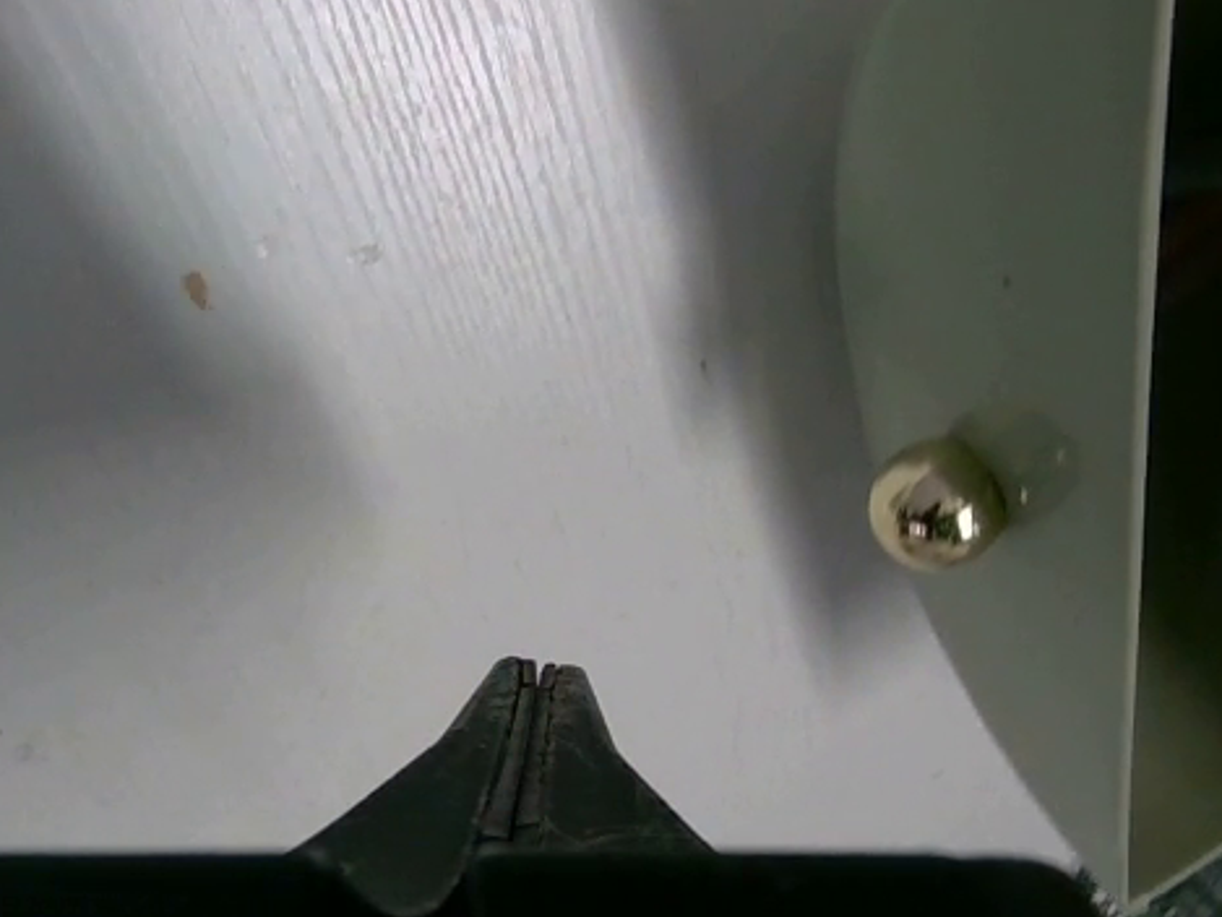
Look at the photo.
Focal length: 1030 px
In reality, the brass knob is 2.2 centimetres wide.
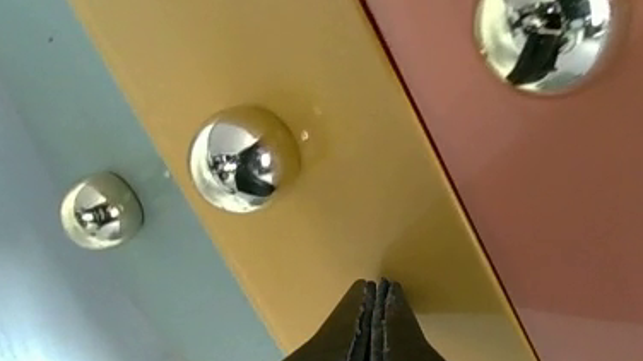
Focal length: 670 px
In reality, the metal knob @ [245, 159] is 2.2 centimetres wide.
